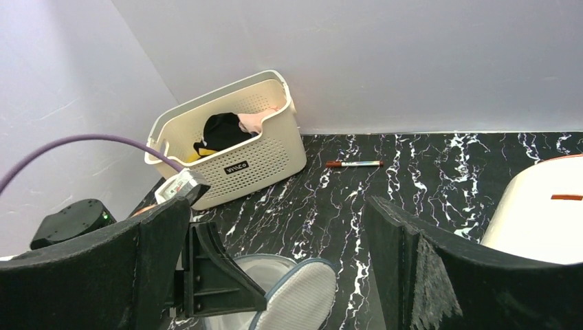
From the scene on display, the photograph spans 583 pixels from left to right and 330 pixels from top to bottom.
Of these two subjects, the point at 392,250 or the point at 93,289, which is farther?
the point at 392,250

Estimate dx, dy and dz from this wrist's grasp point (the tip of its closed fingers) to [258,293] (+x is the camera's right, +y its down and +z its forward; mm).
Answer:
(-28, 119, 174)

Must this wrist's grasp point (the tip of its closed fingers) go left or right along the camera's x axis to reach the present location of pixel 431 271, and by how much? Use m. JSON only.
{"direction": "right", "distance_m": 0.047}

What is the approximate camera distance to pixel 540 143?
60.8 centimetres

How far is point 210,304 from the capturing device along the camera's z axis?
1.047 feet

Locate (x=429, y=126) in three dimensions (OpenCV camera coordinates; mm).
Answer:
(341, -104, 736)

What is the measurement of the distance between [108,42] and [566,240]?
104.1 cm

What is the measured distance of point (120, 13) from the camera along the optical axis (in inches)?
34.06

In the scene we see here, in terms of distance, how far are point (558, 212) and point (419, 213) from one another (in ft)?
1.05

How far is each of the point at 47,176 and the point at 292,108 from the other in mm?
630

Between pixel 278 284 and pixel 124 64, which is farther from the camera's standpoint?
pixel 124 64

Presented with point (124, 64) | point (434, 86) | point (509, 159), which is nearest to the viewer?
point (509, 159)

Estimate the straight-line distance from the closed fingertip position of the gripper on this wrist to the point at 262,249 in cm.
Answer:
51.5

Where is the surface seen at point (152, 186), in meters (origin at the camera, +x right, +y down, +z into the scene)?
(-0.463, 0.061, 0.984)

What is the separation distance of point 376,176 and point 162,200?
1.624 ft

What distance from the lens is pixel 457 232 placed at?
0.53 metres

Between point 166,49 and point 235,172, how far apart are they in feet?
1.61

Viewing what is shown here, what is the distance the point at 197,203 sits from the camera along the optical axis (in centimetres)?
76.0

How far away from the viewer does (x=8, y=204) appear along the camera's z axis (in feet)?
2.20

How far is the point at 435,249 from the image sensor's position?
0.08 m

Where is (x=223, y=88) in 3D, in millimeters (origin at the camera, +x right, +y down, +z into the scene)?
(-195, -226, 844)

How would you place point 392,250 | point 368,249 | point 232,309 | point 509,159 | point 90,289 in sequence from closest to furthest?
point 90,289 → point 392,250 → point 232,309 → point 368,249 → point 509,159

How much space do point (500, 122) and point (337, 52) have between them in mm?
404

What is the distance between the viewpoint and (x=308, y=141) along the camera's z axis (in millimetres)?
866

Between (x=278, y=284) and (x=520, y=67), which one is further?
(x=520, y=67)

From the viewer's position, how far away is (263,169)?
2.389ft

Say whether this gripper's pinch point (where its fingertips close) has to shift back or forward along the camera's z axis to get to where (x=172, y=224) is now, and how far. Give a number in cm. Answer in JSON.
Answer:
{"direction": "back", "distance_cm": 2.3}
